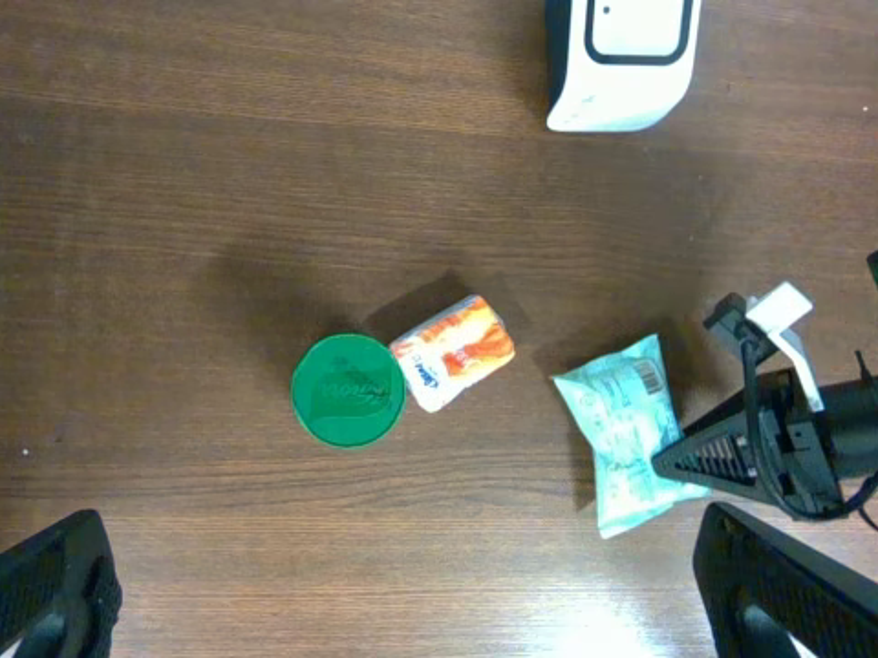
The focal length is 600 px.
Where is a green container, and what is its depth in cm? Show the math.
Location: (346, 377)
Edges: (291, 391), (405, 391)
Size in the image = 405 − 291 = 114 px
Physical size ≈ 6.4 cm
Depth = focal length × physical size ÷ size in the image = 600 × 6.4 ÷ 114 = 33.7 cm
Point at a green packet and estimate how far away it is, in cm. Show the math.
Location: (615, 392)
Edges: (603, 357), (656, 517)
Size in the image = √((656 − 603)² + (517 − 357)²) = 169 px
Physical size ≈ 12.0 cm
Depth = focal length × physical size ÷ size in the image = 600 × 12.0 ÷ 169 = 42.6 cm
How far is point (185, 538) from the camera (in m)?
0.40
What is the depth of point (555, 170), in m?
0.45
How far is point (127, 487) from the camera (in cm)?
39.9
